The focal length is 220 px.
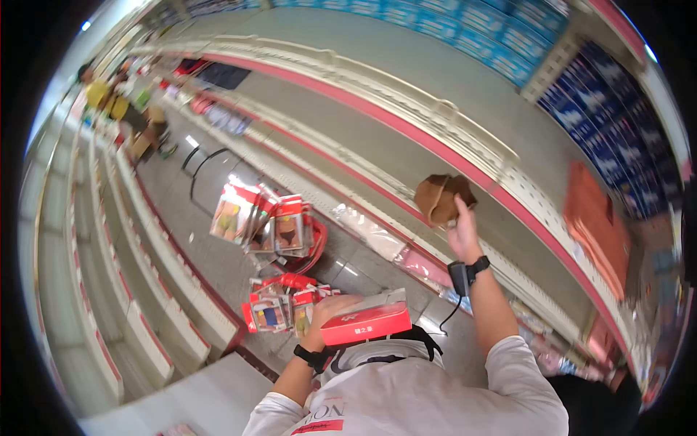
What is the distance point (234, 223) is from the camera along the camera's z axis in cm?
69.8

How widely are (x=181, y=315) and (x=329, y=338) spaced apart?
3.741 ft

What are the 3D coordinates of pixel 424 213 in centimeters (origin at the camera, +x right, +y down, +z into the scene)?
(13.6, -3.7, 46.1)

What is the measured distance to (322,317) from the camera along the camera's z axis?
0.419 metres

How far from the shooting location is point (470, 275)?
0.396 m

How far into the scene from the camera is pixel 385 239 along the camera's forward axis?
120.2cm

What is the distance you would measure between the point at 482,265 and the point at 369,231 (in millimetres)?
854

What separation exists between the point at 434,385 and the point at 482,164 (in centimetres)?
35.1

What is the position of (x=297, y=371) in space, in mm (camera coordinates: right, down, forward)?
(-126, 283, 373)

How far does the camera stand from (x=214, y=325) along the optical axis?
1.102 meters

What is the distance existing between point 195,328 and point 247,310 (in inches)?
18.89

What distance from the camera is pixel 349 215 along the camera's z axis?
1.213 m

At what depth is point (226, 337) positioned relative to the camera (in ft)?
3.661

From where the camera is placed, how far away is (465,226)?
0.428 meters

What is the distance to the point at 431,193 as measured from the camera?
0.455 metres

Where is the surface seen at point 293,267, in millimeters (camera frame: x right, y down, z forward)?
(-378, 209, 1218)

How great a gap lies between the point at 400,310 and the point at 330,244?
4.077ft
